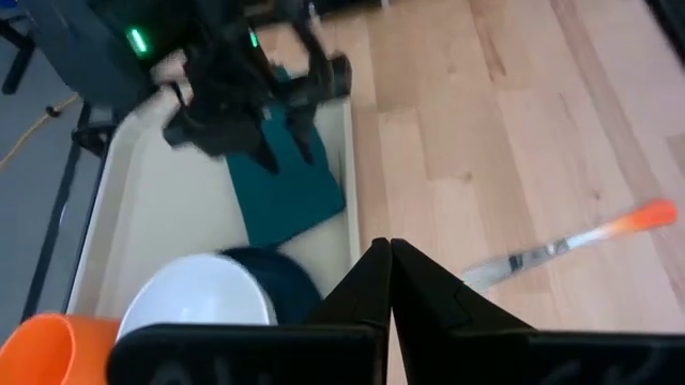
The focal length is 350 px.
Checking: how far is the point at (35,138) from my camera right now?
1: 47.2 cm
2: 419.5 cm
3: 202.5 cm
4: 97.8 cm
3
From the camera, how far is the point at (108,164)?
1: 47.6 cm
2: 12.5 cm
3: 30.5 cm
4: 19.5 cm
1
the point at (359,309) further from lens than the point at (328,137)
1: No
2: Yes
1
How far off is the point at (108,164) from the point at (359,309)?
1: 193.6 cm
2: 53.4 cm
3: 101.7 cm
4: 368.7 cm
2
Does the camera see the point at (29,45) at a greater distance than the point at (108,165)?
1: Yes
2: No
1
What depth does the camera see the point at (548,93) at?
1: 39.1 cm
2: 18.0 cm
1
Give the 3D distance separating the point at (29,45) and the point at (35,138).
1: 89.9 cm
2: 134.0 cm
1
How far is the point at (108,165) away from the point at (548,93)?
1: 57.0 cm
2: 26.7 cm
1
